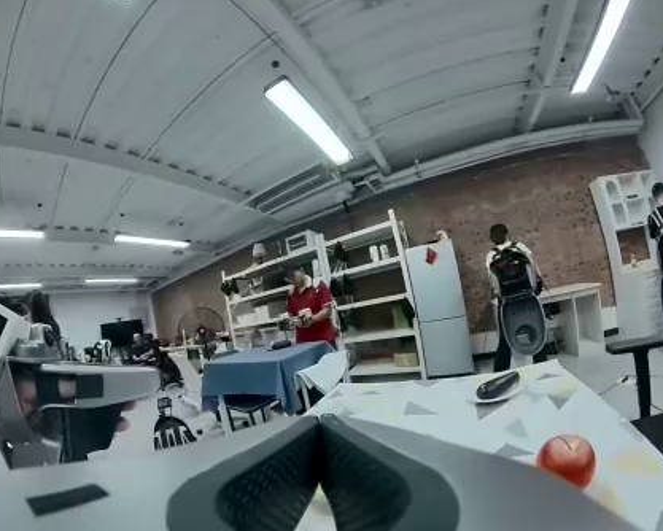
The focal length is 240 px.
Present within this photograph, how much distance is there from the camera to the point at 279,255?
3889 mm

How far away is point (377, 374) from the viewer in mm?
2875

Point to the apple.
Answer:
[568,460]

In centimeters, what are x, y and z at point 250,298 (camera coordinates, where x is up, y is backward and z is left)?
(-49.0, -357.4, 125.6)

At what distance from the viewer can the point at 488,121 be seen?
2593 mm

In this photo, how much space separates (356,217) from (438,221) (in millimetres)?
1166

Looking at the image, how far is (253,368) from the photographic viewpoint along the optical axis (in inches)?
53.10

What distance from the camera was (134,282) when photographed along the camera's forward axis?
4840 mm

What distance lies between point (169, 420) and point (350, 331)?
7.582 feet

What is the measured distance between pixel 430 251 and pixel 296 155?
1.92 metres

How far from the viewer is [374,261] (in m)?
2.83

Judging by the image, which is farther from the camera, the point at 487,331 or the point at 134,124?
the point at 487,331

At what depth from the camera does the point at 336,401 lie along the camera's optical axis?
656 millimetres

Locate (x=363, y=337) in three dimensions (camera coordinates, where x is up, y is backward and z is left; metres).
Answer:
(-0.864, -2.792, -0.390)

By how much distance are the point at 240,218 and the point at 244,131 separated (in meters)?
1.99

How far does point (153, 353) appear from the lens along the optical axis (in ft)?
13.49

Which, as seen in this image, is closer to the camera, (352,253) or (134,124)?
(134,124)

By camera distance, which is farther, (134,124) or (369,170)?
(369,170)
